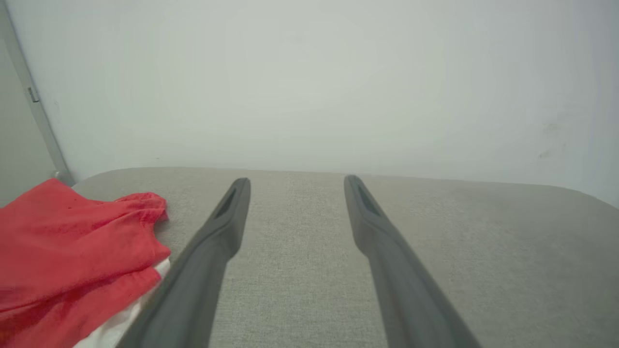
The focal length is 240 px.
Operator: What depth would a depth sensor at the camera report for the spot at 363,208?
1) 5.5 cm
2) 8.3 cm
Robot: 2
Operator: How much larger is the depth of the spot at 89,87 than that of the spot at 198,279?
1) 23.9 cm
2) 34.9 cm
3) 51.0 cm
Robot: 3
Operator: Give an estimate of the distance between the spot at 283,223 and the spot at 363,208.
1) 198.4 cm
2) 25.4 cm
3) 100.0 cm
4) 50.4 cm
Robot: 2
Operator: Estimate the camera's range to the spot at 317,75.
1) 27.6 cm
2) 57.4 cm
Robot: 2
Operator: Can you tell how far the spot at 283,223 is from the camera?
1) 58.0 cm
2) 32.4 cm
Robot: 2
